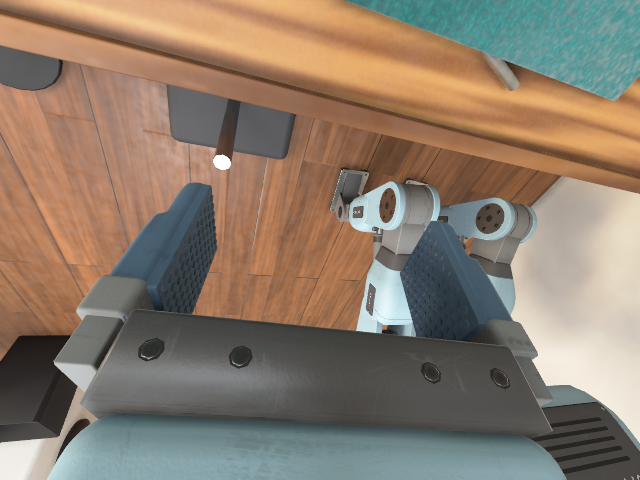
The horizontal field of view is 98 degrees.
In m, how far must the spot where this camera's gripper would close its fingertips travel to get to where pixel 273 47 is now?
0.179

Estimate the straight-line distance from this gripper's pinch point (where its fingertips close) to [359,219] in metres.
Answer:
0.805

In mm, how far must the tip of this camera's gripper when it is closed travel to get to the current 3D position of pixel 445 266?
56

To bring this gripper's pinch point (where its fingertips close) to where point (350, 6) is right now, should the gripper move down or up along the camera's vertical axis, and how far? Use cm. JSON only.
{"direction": "up", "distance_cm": 17.4}

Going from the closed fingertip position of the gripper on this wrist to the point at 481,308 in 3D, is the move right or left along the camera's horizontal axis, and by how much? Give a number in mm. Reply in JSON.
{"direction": "right", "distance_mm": 54}

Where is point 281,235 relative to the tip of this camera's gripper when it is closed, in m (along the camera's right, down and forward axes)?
(-0.193, -0.020, 1.262)

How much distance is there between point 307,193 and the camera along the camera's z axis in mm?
1233

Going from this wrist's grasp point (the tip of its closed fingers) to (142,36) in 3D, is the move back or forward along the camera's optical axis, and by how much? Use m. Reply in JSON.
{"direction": "forward", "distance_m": 0.073}

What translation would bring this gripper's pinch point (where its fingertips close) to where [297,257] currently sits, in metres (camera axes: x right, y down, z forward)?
(-0.123, 0.099, 1.398)

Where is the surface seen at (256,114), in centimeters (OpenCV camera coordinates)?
(-20.7, -40.9, 90.7)

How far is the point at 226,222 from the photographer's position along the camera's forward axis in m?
1.284

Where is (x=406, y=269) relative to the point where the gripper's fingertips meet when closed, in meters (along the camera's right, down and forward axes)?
(0.045, 0.017, 0.011)

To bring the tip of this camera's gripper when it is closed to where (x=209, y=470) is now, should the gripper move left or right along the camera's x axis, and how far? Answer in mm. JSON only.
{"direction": "left", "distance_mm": 17}

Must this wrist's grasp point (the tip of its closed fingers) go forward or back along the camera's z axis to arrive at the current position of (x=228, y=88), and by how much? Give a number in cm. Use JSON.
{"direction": "forward", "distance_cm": 9.5}

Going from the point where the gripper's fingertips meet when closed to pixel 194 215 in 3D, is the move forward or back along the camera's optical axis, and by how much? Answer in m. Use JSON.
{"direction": "back", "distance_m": 0.034}

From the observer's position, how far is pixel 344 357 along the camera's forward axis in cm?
6.3

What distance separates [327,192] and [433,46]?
1.011 m

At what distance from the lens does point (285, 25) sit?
0.695 feet

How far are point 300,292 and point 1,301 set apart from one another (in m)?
1.566

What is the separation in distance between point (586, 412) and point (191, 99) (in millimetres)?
1230
